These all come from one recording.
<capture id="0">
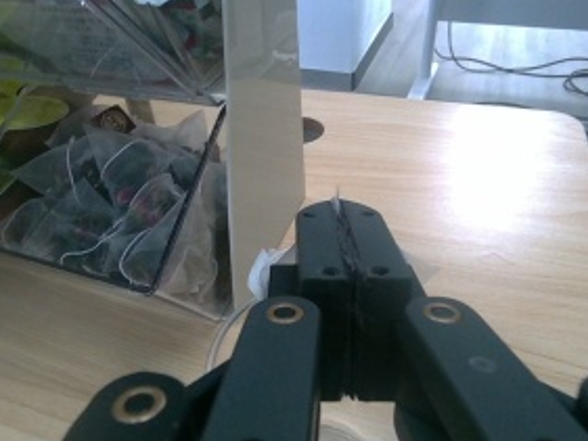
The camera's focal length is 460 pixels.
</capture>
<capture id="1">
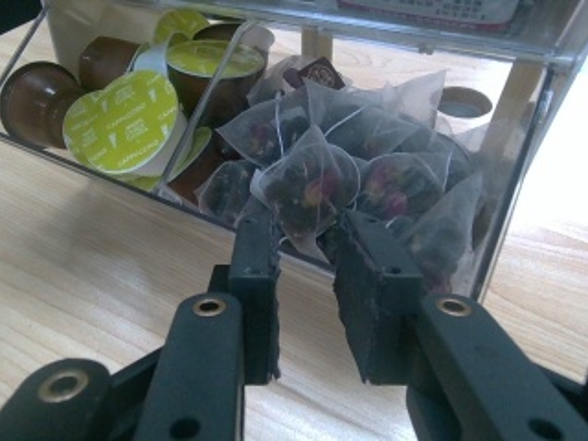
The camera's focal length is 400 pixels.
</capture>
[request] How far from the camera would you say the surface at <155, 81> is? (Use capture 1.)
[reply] About 18 cm from the camera.
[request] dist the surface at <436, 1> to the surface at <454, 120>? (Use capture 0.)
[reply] Looks like 139 cm.
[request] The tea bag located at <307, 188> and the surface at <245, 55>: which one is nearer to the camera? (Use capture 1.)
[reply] The tea bag located at <307, 188> sits closer.
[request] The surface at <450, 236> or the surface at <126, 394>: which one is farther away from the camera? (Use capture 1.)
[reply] The more distant is the surface at <450, 236>.
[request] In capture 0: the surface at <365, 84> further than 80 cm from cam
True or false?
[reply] true
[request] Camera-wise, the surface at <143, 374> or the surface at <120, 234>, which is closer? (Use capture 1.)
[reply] I'd say the surface at <143, 374>.
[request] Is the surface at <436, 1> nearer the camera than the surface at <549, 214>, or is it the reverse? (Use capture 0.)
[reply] Should be the surface at <549, 214>.
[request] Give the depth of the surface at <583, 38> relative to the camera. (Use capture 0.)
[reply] The depth is 206 cm.
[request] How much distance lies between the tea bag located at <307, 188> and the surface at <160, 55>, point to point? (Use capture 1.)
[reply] Best guess: 13 cm.
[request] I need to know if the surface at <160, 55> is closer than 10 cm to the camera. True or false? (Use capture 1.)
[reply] false
